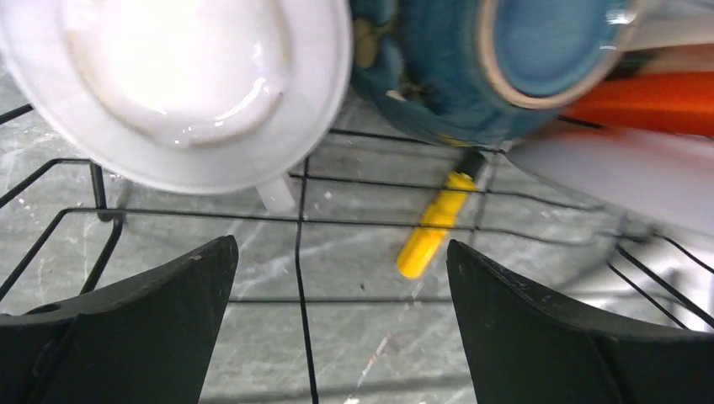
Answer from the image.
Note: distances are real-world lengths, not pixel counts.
Q: How far is point (427, 113) to point (615, 38)? Reply in plain English.
A: That's roughly 6.8 centimeters.
Q: How far is point (54, 237) to point (407, 102)? Reply in plain English.
A: That's roughly 20.8 centimeters.
Q: How far is point (425, 22) to point (137, 132)? Reply in plain English.
A: That's roughly 10.5 centimeters.
